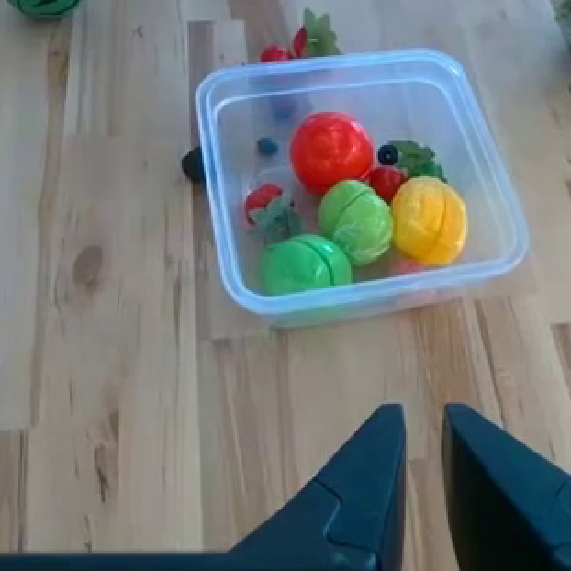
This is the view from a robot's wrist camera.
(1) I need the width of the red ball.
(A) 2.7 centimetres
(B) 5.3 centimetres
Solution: (B) 5.3 centimetres
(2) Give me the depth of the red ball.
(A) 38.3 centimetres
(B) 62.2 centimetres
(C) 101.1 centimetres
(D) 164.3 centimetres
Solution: (A) 38.3 centimetres
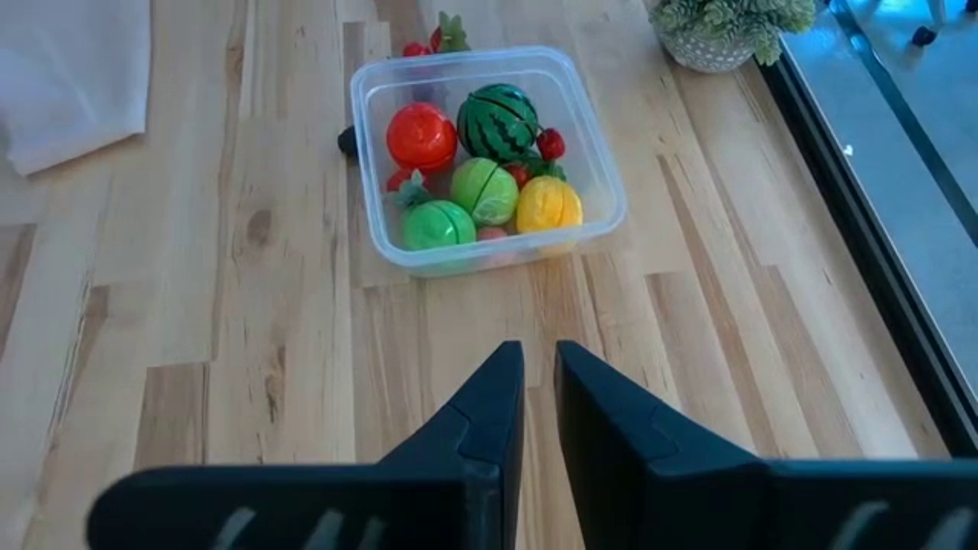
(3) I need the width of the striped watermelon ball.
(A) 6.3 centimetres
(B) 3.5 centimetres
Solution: (A) 6.3 centimetres
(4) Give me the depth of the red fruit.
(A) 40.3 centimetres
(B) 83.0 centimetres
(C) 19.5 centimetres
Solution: (A) 40.3 centimetres
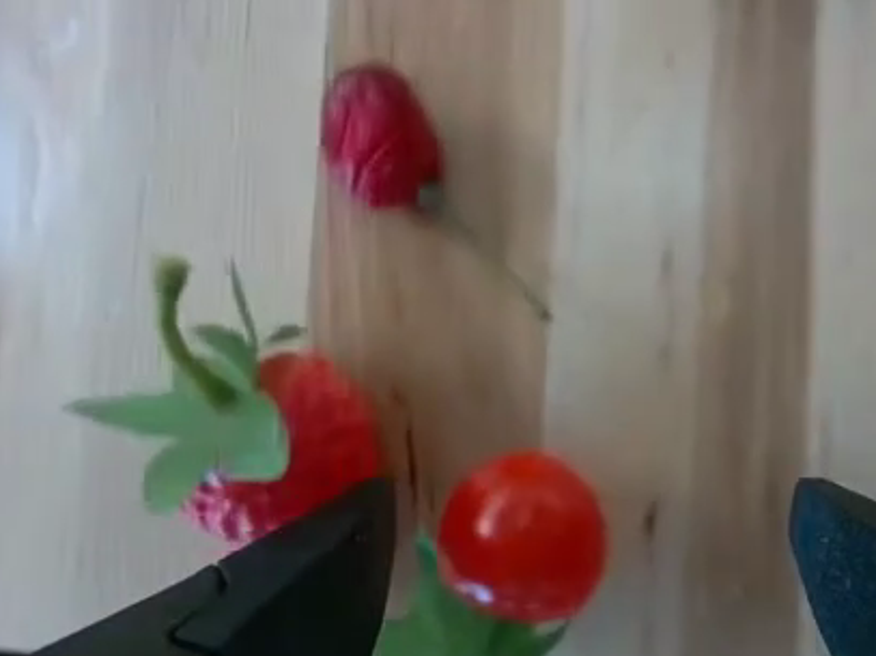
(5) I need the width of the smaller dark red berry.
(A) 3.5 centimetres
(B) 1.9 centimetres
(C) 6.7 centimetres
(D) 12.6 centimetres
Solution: (B) 1.9 centimetres
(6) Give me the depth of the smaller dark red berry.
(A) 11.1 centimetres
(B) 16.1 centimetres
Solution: (A) 11.1 centimetres
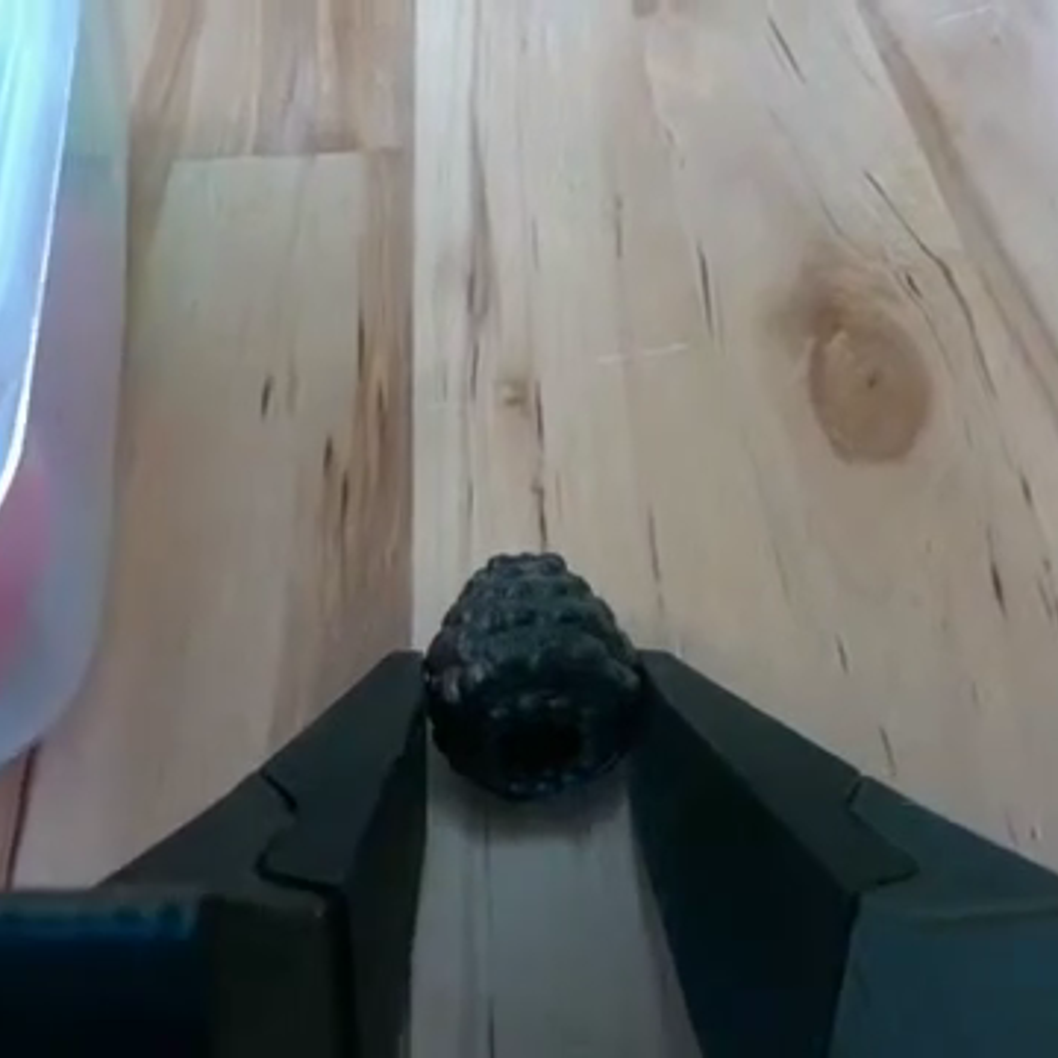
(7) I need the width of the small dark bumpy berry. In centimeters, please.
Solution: 2.4 centimetres
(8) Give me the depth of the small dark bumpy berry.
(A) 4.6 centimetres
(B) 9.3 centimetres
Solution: (B) 9.3 centimetres
